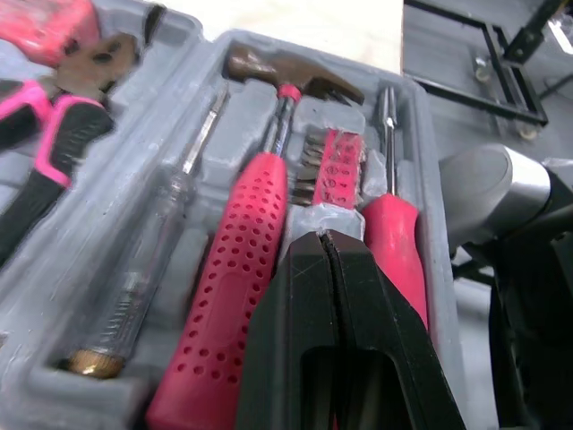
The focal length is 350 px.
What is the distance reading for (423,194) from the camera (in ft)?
0.485

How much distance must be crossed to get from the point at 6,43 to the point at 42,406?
0.154 metres

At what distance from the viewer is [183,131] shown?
0.469 feet

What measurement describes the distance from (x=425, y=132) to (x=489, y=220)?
0.475 ft

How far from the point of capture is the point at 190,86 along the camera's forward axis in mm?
159

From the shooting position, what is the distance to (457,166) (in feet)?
1.035

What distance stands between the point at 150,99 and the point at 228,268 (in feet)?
0.288

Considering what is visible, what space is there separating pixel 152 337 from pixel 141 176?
2.20 inches

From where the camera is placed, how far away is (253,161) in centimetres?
13.6

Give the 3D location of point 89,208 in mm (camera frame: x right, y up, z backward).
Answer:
(-63, 1, -108)

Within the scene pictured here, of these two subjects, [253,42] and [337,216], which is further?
[253,42]

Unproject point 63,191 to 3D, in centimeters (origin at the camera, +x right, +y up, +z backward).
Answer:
(-7.4, 0.6, -11.3)

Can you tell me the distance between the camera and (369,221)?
0.134 metres

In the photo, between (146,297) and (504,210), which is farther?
(504,210)

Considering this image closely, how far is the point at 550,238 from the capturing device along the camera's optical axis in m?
0.228

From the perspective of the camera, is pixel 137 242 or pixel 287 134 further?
pixel 287 134

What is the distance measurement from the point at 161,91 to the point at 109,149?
0.040 metres

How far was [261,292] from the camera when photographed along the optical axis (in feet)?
0.338

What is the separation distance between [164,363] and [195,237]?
0.124ft

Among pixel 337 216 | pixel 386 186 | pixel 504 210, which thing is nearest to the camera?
pixel 337 216

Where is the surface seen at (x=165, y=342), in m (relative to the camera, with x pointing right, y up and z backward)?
(-0.034, -0.035, -0.093)

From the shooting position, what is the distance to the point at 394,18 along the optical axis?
304mm

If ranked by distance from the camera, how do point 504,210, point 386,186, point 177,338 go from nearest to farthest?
1. point 177,338
2. point 386,186
3. point 504,210
